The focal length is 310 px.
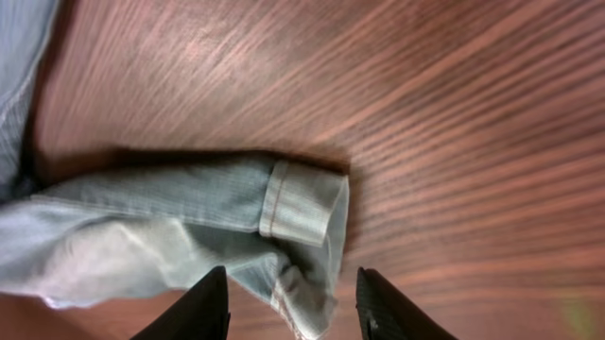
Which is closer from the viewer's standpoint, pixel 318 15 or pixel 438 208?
pixel 318 15

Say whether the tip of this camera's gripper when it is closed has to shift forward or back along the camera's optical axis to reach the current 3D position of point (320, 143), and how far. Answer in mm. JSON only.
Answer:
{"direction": "forward", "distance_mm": 43}

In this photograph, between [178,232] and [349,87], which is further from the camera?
[178,232]

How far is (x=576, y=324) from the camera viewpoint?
0.534 ft

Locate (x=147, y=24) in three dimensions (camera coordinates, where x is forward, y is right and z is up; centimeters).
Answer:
(12.6, -6.3, 6.0)

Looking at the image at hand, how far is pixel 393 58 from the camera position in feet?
0.34

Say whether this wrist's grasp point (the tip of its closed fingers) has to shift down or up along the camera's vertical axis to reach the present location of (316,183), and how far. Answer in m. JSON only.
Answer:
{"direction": "up", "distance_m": 0.028}

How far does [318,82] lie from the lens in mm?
119

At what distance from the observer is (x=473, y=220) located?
0.455 feet

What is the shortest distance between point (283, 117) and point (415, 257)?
0.11 m

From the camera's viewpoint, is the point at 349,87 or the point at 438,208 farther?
the point at 438,208

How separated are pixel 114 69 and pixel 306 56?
9.9 cm

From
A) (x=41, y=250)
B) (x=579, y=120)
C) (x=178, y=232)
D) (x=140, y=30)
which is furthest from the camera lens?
(x=41, y=250)

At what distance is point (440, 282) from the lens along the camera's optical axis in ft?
0.58

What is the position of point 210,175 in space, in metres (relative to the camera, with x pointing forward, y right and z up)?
(0.160, -0.047, -0.003)

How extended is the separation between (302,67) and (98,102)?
0.407 feet

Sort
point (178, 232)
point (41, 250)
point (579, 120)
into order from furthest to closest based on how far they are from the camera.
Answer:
1. point (41, 250)
2. point (178, 232)
3. point (579, 120)

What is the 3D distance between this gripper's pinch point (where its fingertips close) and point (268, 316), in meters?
0.23

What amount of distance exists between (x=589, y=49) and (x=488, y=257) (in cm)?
10.2

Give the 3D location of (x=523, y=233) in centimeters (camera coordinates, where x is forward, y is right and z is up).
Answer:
(13.5, 9.9, -2.9)

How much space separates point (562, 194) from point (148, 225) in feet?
0.72

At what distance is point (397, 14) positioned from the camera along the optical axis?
9.5 cm

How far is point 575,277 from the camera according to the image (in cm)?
14.2

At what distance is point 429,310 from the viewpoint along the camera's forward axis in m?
0.20

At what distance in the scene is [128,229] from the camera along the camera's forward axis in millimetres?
206

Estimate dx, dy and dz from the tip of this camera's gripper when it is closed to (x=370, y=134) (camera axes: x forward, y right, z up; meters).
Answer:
(0.031, 0.029, 0.049)

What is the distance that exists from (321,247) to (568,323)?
0.462 ft
